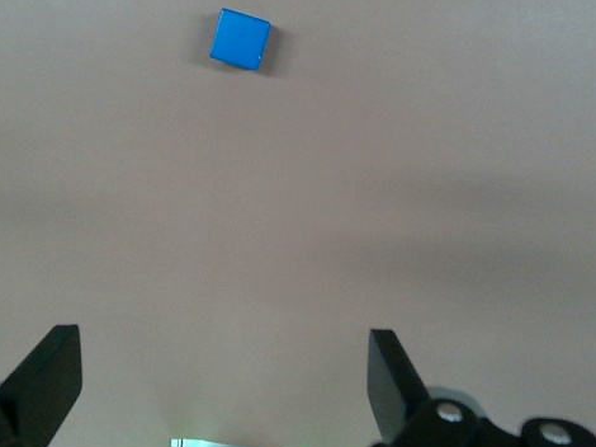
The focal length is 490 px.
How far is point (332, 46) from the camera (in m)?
0.527
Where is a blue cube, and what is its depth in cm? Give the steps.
Pixel: (240, 38)
Opposite edges: (216, 33), (263, 46)
Span in the image = sqrt((263 - 216)^2 + (46 - 33)^2) = 49 px
Real span: about 4.9 cm
Depth = focal length * real span / span in the image = 490 * 4.9 / 49 = 49.0 cm
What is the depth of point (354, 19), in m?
0.519
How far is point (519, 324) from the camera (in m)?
0.590
